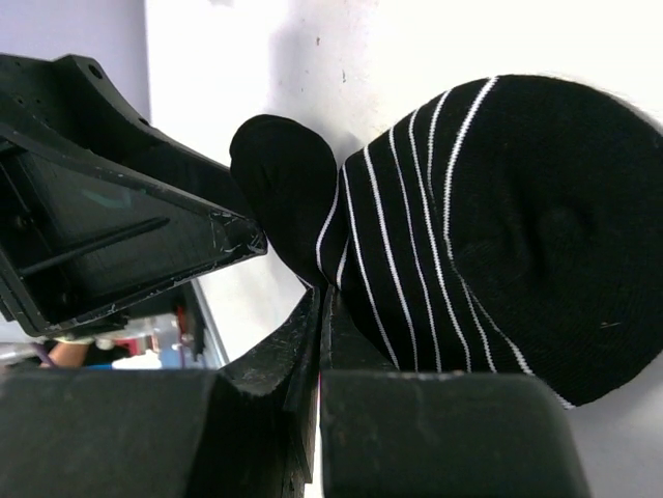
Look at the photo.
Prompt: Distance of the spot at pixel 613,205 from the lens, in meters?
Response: 0.070 m

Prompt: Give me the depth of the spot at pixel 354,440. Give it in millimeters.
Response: 30 mm

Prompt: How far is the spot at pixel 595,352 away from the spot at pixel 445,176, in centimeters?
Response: 4.7 cm

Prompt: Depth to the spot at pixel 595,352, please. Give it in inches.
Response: 2.9 in

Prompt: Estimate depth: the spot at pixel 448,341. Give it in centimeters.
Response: 10.3 cm

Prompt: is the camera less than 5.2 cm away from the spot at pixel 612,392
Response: No

